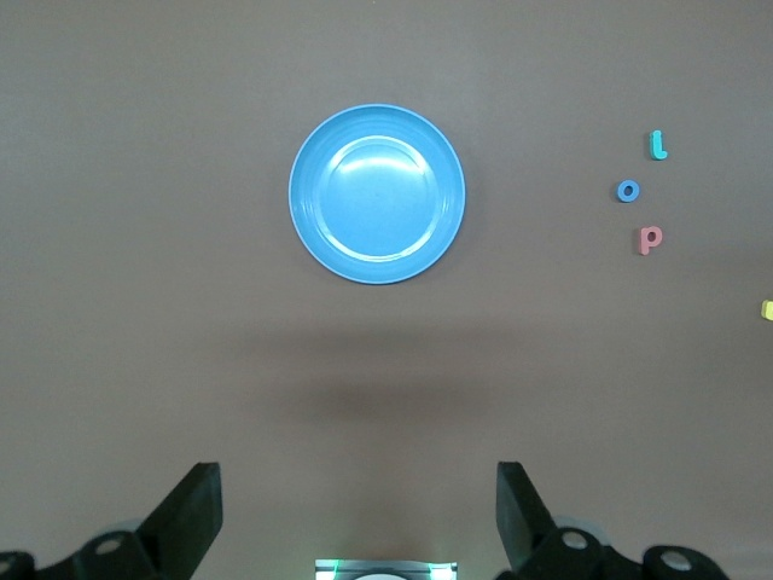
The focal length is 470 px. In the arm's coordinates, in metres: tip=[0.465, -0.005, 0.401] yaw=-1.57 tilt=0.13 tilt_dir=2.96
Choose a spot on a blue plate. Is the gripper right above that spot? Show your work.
Blue plate: pixel (377, 178)
Where the gripper would land: (389, 278)
Offset right in the picture ≈ -0.013 m
Offset up in the picture ≈ 0.113 m
Picture right, in the arm's axes = (cos(yaw), sin(yaw)) = (cos(-1.57), sin(-1.57)) = (0.001, -1.000)
Picture up, in the arm's axes = (-sin(yaw), cos(yaw)) = (1.000, 0.001)
Move = offset right × picture right + offset up × picture up = -0.013 × (0.001, -1.000) + 0.113 × (1.000, 0.001) = (0.113, 0.013) m
Target = tip + move = (0.465, -0.005) + (0.113, 0.013) = (0.578, 0.008) m
Distance to move = √(0.113² + 0.013²) = 0.114 m
Lined up (within 0.02 m)? 0.114 ≥ 0.02, so no
